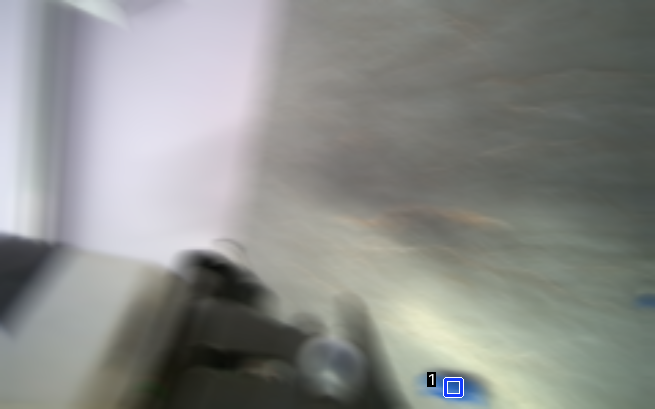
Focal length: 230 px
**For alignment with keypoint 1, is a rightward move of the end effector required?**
yes

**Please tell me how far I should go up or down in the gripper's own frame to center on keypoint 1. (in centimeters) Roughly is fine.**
down: 12 cm

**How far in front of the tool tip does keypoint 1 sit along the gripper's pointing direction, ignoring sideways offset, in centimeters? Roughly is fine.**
3 cm

